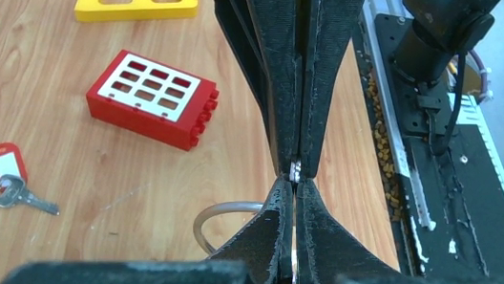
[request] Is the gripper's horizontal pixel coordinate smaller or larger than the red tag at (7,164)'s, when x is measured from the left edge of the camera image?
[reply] Larger.
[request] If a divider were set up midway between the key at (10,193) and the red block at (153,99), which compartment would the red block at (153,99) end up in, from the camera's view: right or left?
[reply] Right.
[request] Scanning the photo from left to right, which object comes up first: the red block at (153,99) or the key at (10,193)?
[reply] The key.
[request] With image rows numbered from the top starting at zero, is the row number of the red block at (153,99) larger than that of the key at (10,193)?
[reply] No.
